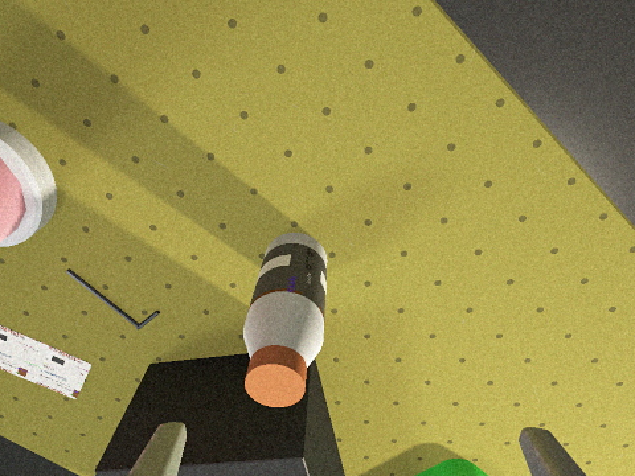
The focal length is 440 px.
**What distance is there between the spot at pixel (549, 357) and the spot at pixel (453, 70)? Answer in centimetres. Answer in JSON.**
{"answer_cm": 24.0}

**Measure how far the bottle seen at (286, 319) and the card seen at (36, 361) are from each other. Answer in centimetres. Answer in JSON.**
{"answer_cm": 28.5}

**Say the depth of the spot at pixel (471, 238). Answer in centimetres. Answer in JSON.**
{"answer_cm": 30.3}

